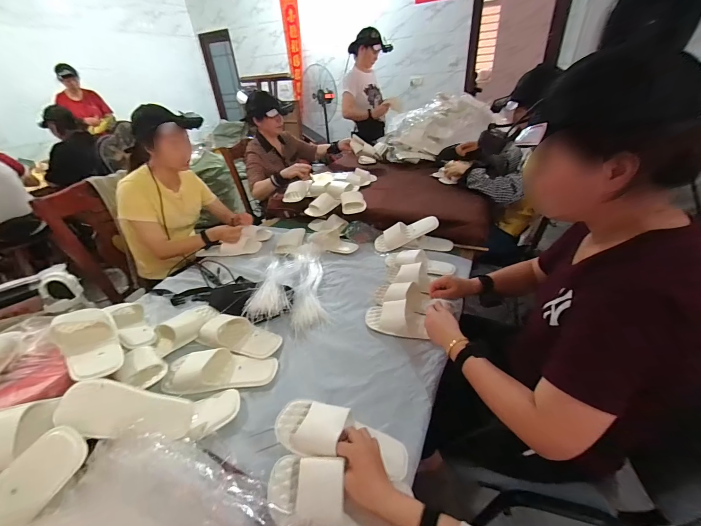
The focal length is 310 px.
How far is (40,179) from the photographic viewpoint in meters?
1.851

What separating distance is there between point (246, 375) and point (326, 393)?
19.2cm

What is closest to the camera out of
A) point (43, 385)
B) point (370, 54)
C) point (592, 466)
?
point (43, 385)

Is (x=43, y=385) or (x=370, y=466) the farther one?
(x=43, y=385)

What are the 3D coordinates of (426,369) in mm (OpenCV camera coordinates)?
(175, 244, 701)

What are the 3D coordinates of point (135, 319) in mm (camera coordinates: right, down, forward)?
(-581, 154, 827)

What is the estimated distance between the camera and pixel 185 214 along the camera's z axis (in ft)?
4.159

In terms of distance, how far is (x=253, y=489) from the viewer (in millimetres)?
469

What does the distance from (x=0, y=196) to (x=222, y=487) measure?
7.218 feet

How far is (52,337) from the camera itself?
655mm

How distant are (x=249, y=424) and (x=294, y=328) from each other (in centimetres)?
25.5

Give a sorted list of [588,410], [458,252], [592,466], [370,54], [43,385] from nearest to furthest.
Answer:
[588,410]
[43,385]
[592,466]
[458,252]
[370,54]

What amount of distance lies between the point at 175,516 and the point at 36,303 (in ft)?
3.468

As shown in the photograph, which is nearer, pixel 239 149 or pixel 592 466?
pixel 592 466

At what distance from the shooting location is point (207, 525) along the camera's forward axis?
425mm

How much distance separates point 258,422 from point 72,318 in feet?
1.664

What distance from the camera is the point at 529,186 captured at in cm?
55.0

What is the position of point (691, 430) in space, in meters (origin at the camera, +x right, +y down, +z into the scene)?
(0.603, 0.296, 0.540)

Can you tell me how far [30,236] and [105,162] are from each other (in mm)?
679

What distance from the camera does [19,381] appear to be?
59.3 centimetres

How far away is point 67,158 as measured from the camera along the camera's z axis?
1880 mm

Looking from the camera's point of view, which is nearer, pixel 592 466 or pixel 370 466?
pixel 370 466

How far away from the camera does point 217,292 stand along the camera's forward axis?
942mm
